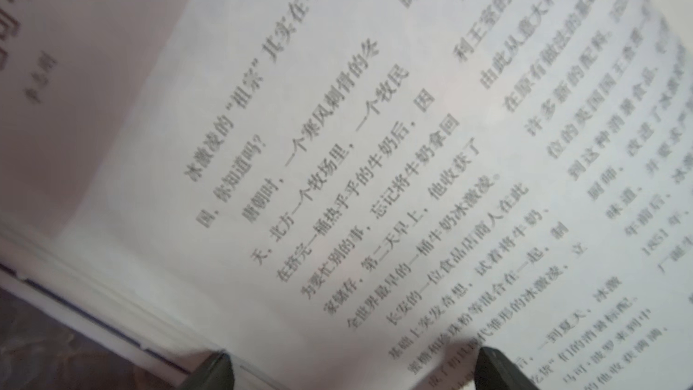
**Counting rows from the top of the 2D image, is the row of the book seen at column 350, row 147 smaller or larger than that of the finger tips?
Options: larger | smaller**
smaller

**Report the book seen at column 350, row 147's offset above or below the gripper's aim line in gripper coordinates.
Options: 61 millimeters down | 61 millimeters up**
61 millimeters up

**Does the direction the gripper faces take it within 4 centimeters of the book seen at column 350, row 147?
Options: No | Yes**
No

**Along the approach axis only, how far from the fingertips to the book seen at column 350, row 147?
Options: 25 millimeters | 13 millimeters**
13 millimeters

